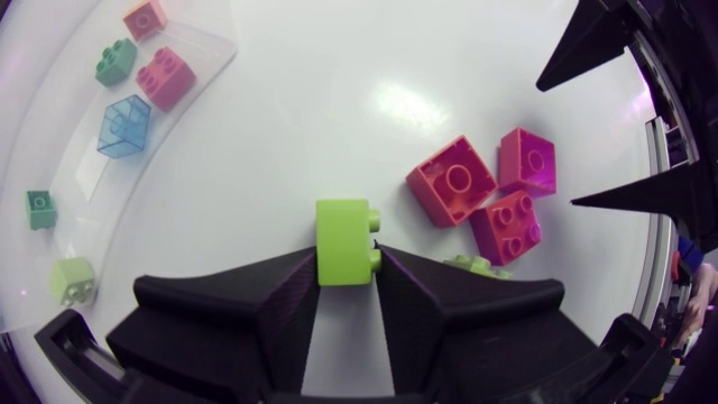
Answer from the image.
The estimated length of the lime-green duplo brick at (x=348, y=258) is 3.1 centimetres.
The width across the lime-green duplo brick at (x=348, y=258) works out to 1.9 centimetres.
